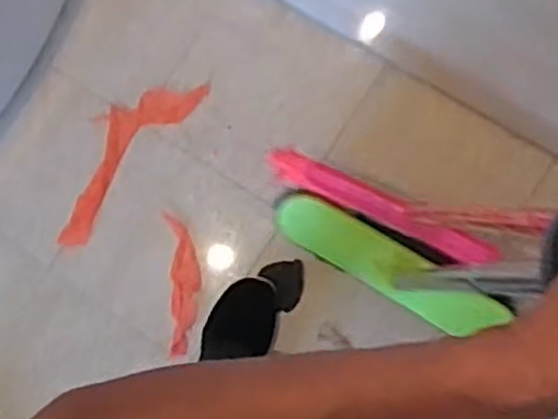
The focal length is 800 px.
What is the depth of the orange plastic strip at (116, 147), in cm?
141.2
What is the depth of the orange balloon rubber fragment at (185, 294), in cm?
136.9
